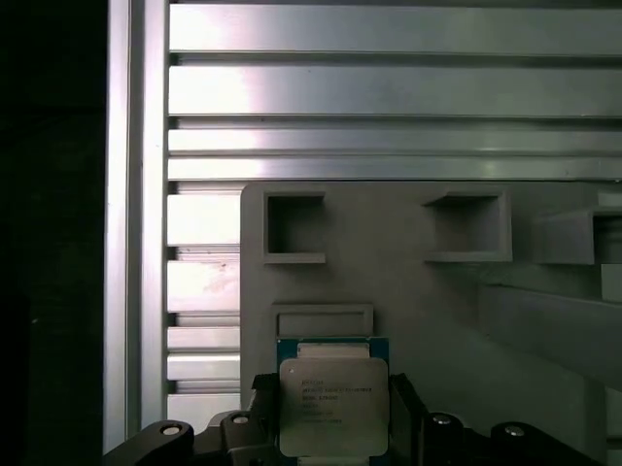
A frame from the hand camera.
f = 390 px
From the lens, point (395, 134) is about 9 in away.
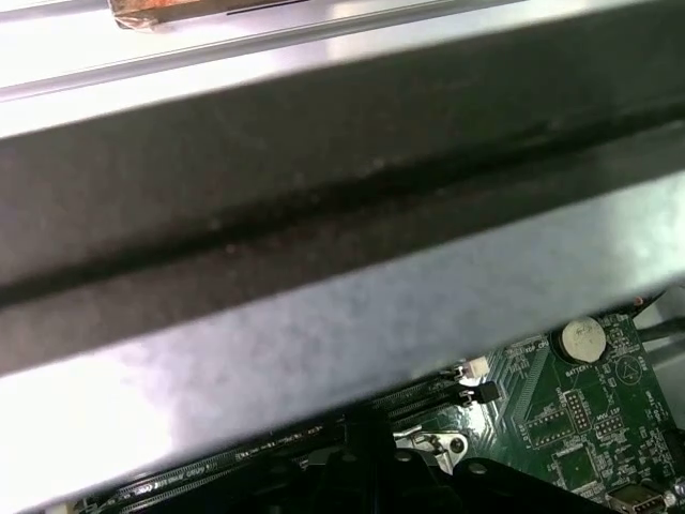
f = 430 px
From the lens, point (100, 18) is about 8 in away.
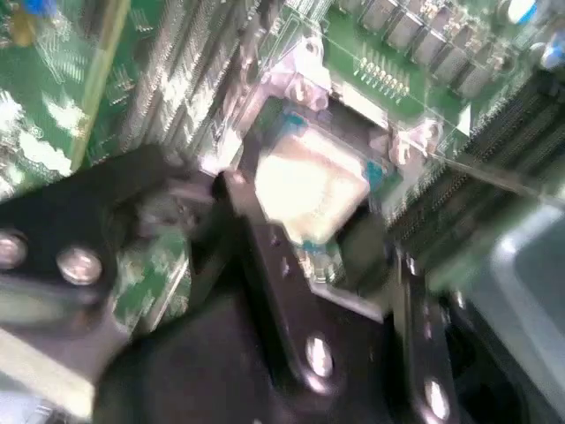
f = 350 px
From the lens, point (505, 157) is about 5 in away.
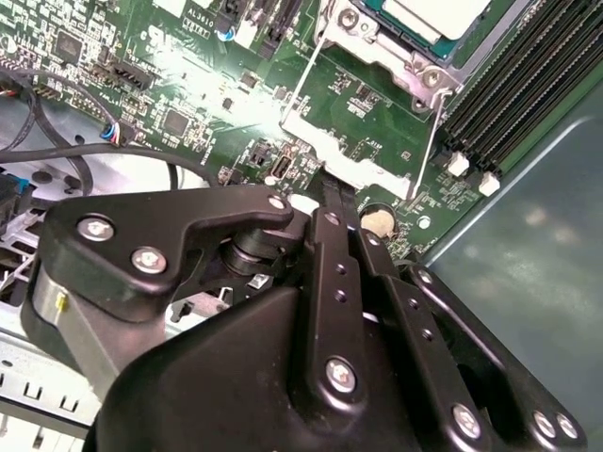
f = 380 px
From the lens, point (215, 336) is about 3 in away.
